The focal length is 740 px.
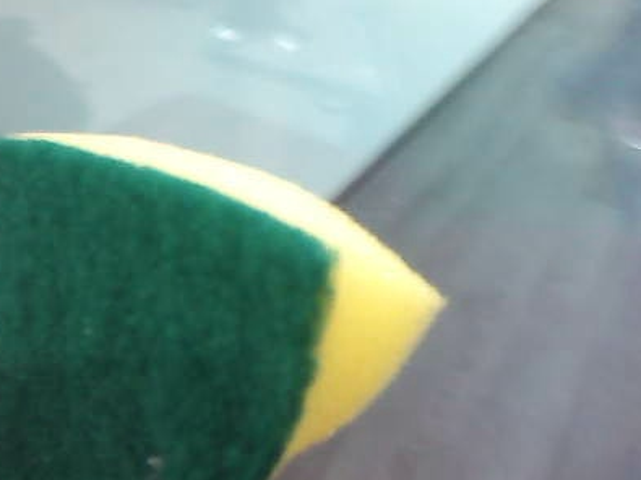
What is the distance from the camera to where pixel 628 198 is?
7.188 ft

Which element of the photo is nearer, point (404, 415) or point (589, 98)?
point (404, 415)

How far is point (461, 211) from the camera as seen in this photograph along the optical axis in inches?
80.74

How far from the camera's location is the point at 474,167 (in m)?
2.27

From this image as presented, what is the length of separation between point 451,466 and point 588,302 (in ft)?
2.08

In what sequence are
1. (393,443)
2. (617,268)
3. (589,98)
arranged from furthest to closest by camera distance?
(589,98)
(617,268)
(393,443)

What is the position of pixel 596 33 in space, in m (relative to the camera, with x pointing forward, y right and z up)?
(3.381, 1.246, 0.939)

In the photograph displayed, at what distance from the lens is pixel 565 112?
2657 mm

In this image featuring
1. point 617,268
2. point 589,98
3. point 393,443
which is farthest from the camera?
point 589,98

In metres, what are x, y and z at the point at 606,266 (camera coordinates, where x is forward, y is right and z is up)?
(1.901, 0.705, -0.063)

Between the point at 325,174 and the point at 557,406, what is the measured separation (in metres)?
0.71

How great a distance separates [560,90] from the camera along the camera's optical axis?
2.82 meters

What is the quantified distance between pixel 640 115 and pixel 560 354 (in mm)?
1405

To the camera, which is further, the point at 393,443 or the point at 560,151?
the point at 560,151

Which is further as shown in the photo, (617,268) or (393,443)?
(617,268)

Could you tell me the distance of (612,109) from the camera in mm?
2715

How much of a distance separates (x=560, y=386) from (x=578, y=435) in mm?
123

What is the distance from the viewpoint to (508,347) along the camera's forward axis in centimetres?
161.8

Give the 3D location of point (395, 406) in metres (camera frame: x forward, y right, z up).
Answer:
(1.446, 0.140, -0.313)

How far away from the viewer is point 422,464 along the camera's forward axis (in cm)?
134.0

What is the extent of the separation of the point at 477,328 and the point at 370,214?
47.4cm

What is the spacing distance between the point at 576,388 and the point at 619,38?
2308mm

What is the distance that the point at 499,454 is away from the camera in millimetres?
1381
